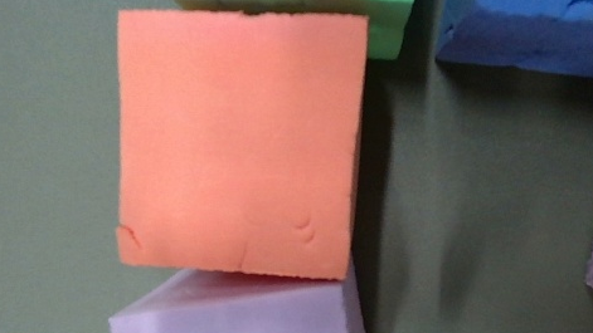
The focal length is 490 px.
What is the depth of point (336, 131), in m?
0.114
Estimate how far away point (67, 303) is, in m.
0.191
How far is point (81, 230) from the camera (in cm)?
18.5
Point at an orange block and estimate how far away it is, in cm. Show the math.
Location: (241, 104)
Opposite edges: (237, 271), (243, 15)
Apparent span = √((243 − 237)² + (271 − 15)²) = 256 px
Real span ≈ 6.1 cm
Depth = focal length × real span ÷ apparent span = 490 × 6.1 ÷ 256 = 11.7 cm
